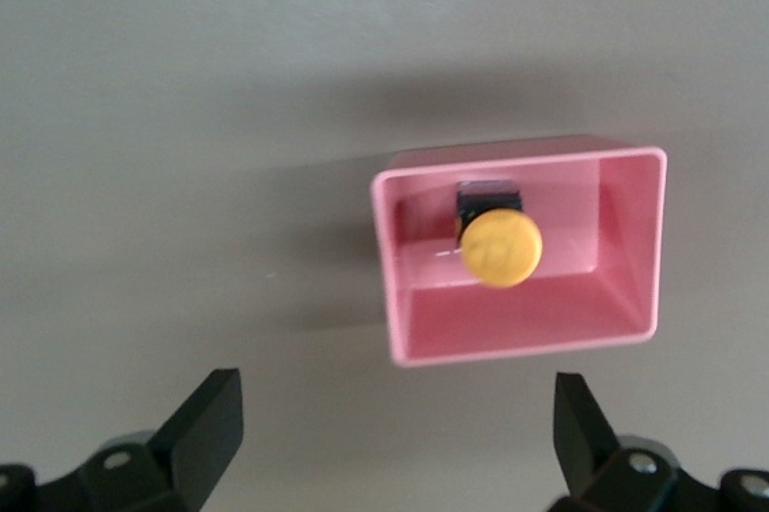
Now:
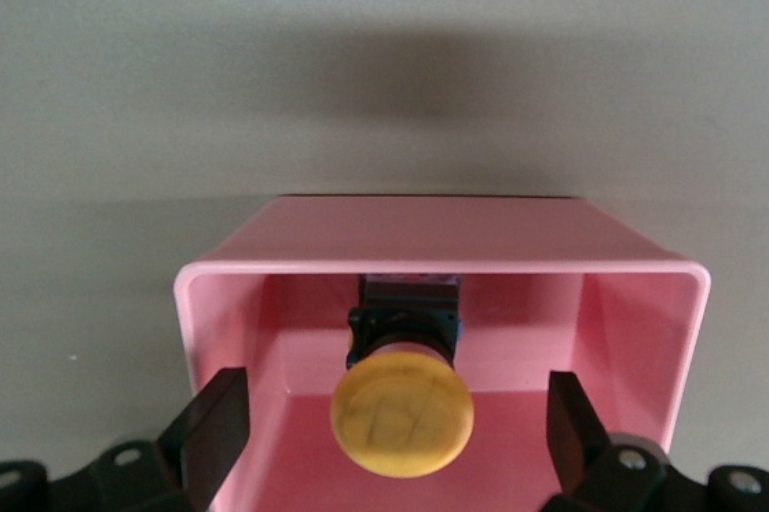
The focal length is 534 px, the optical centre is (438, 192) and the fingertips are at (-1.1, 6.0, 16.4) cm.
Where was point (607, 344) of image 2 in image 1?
[618, 227]
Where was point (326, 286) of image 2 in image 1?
[435, 206]
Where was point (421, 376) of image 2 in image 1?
[510, 219]
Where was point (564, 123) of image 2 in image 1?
[574, 88]
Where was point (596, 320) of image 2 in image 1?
[610, 219]
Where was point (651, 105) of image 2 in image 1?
[629, 70]
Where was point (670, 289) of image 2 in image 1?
[645, 171]
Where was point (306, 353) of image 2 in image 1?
[424, 256]
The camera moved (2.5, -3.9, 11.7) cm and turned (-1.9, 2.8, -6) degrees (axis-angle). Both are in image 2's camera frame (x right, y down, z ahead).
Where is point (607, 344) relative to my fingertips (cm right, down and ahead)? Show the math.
In image 1: (618, 227)
Lens distortion: small
With the camera's turn undone = (618, 227) rotated by (1.9, -2.8, 6) degrees = (585, 226)
Disparity in y = 226 − 344 = -118 px
Pixels from centre = 226 − 192 = 34 px
Depth = (focal length × move down − pixels from centre × move ahead) ÷ disparity = (534 × (-3.9) − 34 × 11.7) ÷ (-118) = (-2082.6 − 397.8) ÷ (-118) = -2480.4 ÷ (-118) = 21.0 cm
Right of the camera = (x − centre x) × depth ÷ focal length = (607 − 438) × 21.0 ÷ 534 = 6.6 cm
Down from the camera = (y − centre y) × depth ÷ focal length = (344 − 192) × 21.0 ÷ 534 = 6.0 cm
From the fingertips = (right, down, depth) − fingertips = (6.6, 6.0, 21.0) − (-1.1, 6.0, 16.4) = (7.7, 0.0, 4.6) cm
If I closed now, would that point be between the fingertips? no
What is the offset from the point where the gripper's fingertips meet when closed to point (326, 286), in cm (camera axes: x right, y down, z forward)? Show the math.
In image 1: (435, 206)
Lens distortion: small
With the camera's turn undone = (435, 206) rotated by (1.9, -2.8, 6) degrees = (408, 187)
Disparity in y = 187 − 286 = -99 px
Pixels from centre = 187 − 192 = -5 px
Depth = (focal length × move down − pixels from centre × move ahead) ÷ disparity = (534 × (-3.9) − (-5) × 11.7) ÷ (-99) = (-2082.6 − (-58.5)) ÷ (-99) = -2024.1 ÷ (-99) = 20.4 cm
Right of the camera = (x − centre x) × depth ÷ focal length = (326 − 438) × 20.4 ÷ 534 = -4.3 cm
Down from the camera = (y − centre y) × depth ÷ focal length = (286 − 192) × 20.4 ÷ 534 = 3.6 cm
From the fingertips = (right, down, depth) − fingertips = (-4.3, 3.6, 20.4) − (-1.1, 6.0, 16.4) = (-3.2, -2.4, 4.0) cm
If I closed now, would that point be between the fingertips? no
